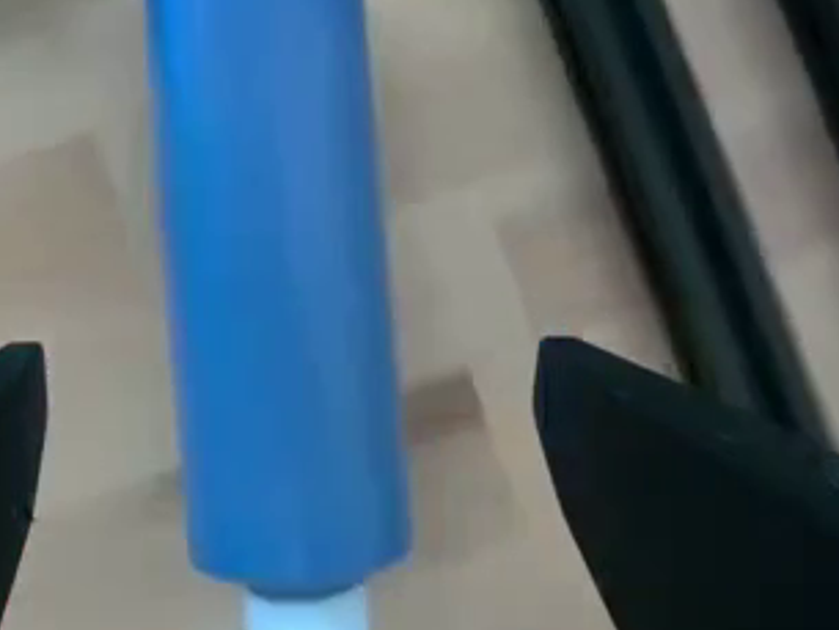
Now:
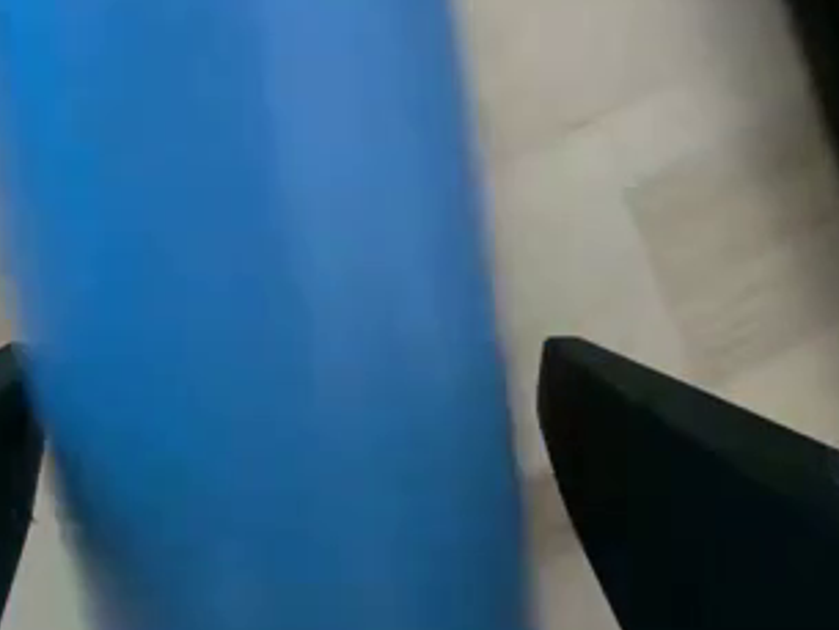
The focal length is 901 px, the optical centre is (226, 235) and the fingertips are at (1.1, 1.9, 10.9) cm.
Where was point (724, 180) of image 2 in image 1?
[555, 219]
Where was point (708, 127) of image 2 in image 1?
[543, 187]
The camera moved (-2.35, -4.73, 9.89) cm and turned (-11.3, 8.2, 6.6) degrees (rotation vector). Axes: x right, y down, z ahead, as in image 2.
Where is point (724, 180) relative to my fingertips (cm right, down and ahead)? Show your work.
In image 1: (555, 219)
Lens distortion: small
Without the rotation = (555, 219) rotated by (11.3, -8.2, -6.6) degrees = (408, 12)
Parallax in x = 408 - 724 = -316 px
Pixels from centre = 408 - 226 = 182 px
Depth = (focal length × move right - pixels from centre × move ahead) / parallax = (901 × (-2.35) - 182 × 9.89) / (-316) = (-2117.35 - 1799.98) / (-316) = -3917.33 / (-316) = 12.4 cm
Right of the camera = (x - centre x) × depth / focal length = (724 - 226) × 12.4 / 901 = 6.9 cm
Down from the camera = (y - centre y) × depth / focal length = (180 - 235) × 12.4 / 901 = -0.8 cm
Offset = (right, down, depth) - fingertips = (6.9, -0.8, 12.4) - (1.1, 1.9, 10.9) = (5.8, -2.7, 1.5) cm
Between the fingers? no
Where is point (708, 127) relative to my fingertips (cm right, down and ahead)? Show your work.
In image 1: (543, 187)
Lens distortion: small
Without the rotation = (543, 187) rotated by (11.3, -8.2, -6.6) degrees = (394, -19)
Parallax in x = 394 - 708 = -314 px
Pixels from centre = 394 - 226 = 168 px
Depth = (focal length × move right - pixels from centre × move ahead) / parallax = (901 × (-2.35) - 168 × 9.89) / (-314) = (-2117.35 - 1661.52) / (-314) = -3778.87 / (-314) = 12.0 cm
Right of the camera = (x - centre x) × depth / focal length = (708 - 226) × 12.0 / 901 = 6.4 cm
Down from the camera = (y - centre y) × depth / focal length = (127 - 235) × 12.0 / 901 = -1.4 cm
Offset = (right, down, depth) - fingertips = (6.4, -1.4, 12.0) - (1.1, 1.9, 10.9) = (5.3, -3.3, 1.1) cm
Between the fingers? no
